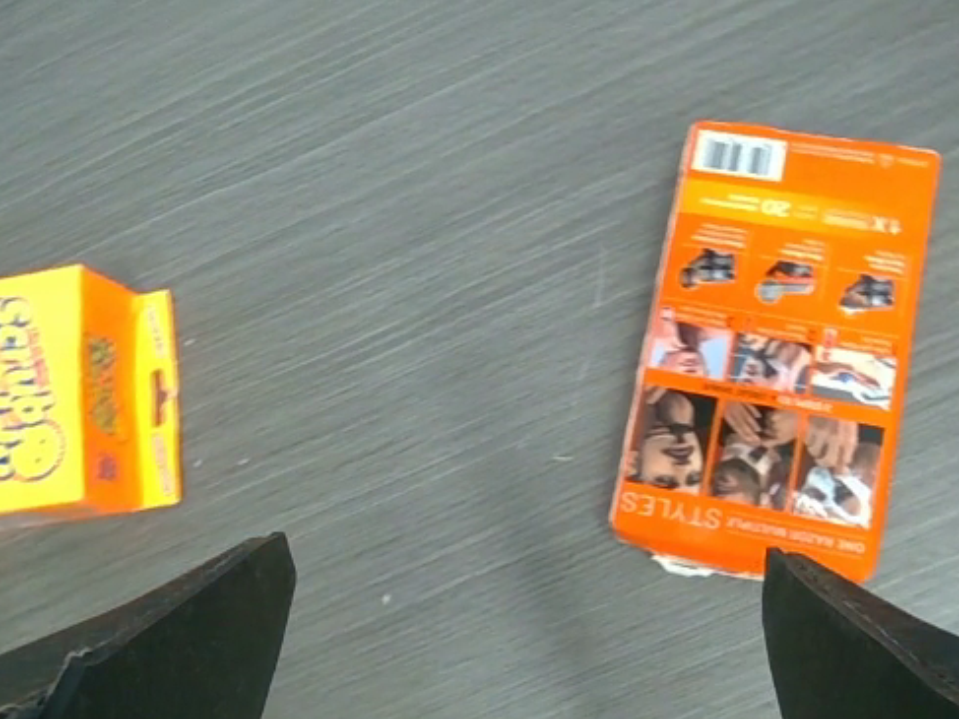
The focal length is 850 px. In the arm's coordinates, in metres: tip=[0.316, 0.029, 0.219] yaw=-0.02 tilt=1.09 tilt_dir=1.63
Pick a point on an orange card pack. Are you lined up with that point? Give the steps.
Orange card pack: pixel (768, 398)
Spot straight below the gripper: (614, 612)
Offset right in the picture ≈ 0.063 m
Offset up in the picture ≈ 0.081 m
Picture right, in the arm's axes = (cos(yaw), sin(yaw)) = (cos(-0.02), sin(-0.02)) = (1.000, -0.020)
Picture up, in the arm's axes = (-sin(yaw), cos(yaw)) = (0.020, 1.000)
Move = offset right · picture right + offset up · picture up = 0.063 · (1.000, -0.020) + 0.081 · (0.020, 1.000) = (0.065, 0.080) m
Goal = tip + move = (0.316, 0.029) + (0.065, 0.080) = (0.381, 0.109) m
Distance to move = √(0.065² + 0.080²) = 0.103 m
Lined up (within 0.02 m)? 0.103 ≥ 0.02, so no
